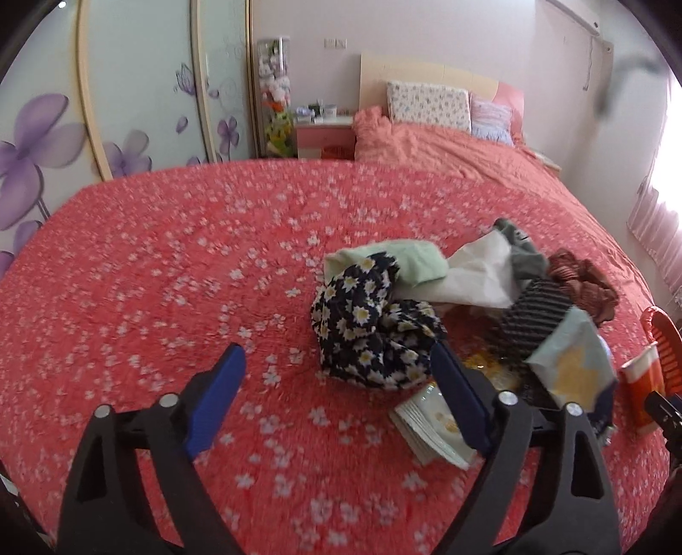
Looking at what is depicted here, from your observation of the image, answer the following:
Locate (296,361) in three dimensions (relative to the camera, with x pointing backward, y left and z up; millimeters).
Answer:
(-157, 26, -51)

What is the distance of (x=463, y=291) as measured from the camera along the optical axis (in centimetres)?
15.5

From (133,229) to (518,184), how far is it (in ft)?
4.942

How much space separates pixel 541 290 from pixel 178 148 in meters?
1.404

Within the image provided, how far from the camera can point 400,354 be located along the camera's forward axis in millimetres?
129

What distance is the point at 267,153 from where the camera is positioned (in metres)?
1.967

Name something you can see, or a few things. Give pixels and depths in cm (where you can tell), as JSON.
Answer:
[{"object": "white paper", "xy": [477, 274], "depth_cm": 16.0}, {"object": "red flowery bed cover", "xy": [170, 274], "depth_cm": 20.5}, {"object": "flat wrapper", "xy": [426, 423], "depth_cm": 12.9}, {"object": "striped dark cloth", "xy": [530, 323], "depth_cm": 13.9}, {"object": "snack bag", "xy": [570, 367]}, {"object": "pale green cloth", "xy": [409, 263], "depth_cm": 16.4}]

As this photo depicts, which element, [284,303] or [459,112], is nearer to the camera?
[284,303]

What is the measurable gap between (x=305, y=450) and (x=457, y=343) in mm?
121

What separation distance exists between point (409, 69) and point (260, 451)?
7.356 feet

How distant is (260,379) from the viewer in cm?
14.7

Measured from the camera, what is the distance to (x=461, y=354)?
0.527 ft

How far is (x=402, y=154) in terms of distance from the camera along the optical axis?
1.122 meters

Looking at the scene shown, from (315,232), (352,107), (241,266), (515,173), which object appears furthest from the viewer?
(352,107)

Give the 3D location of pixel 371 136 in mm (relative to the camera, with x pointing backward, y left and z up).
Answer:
(-1295, -181, 794)

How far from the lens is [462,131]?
1.583 metres

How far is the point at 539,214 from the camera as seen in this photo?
0.315 meters

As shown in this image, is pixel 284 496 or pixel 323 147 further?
pixel 323 147
